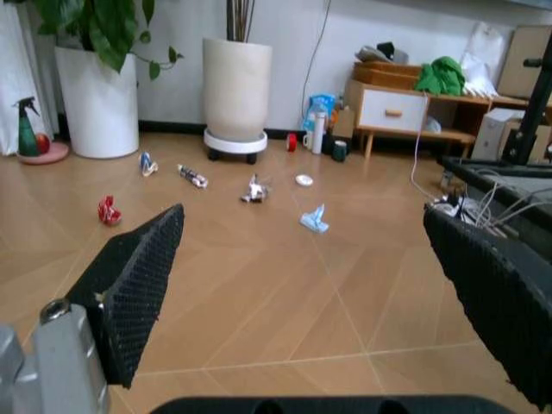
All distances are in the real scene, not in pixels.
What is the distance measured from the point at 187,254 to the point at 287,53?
147.3cm

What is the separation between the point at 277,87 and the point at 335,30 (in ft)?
1.722

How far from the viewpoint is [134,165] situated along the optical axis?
149.9 cm

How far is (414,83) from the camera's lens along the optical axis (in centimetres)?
194.3

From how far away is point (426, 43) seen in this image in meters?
2.149

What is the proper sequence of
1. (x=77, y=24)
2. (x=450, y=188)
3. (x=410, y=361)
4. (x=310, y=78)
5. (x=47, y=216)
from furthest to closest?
1. (x=310, y=78)
2. (x=450, y=188)
3. (x=77, y=24)
4. (x=47, y=216)
5. (x=410, y=361)

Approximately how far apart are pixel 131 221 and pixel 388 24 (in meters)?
2.040

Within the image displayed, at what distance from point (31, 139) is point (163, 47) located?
0.877 metres

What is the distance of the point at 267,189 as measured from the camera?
4.309 ft

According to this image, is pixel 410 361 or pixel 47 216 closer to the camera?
pixel 410 361

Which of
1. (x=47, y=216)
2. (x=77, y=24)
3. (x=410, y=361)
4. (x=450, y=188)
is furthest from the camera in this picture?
(x=450, y=188)

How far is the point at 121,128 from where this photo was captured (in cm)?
151.6

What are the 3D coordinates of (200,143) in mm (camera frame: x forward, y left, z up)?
(1897, 498, 336)

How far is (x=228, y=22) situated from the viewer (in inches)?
60.91

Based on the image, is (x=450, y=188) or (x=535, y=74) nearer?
(x=450, y=188)

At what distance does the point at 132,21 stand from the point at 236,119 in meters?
0.604

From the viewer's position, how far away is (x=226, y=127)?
1568 mm

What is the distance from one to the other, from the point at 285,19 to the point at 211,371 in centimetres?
183.4

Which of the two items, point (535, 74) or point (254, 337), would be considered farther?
point (535, 74)

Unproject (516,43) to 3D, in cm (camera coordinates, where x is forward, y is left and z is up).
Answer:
(220.4, -197.0, 100.2)

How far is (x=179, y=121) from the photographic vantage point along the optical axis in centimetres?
201.3

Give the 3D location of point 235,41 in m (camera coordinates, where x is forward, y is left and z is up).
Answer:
(1.433, 0.193, 0.652)

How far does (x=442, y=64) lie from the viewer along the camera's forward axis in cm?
200.1
